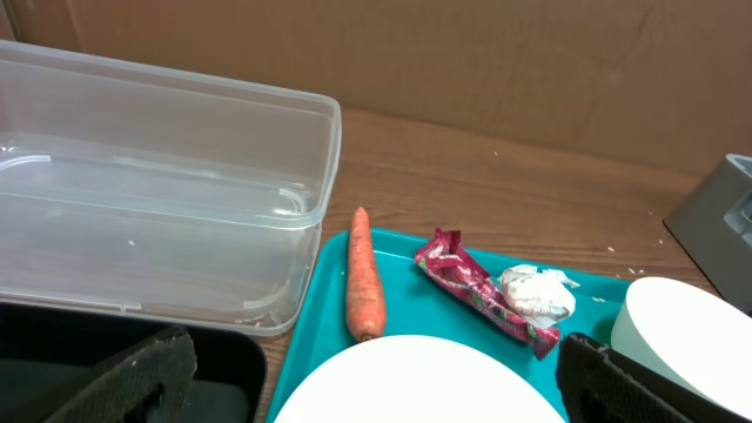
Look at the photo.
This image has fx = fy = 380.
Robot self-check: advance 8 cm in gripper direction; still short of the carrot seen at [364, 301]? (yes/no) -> Yes.
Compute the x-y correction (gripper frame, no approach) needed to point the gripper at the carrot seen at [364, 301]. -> Left: 0.8 cm, down: 10.2 cm.
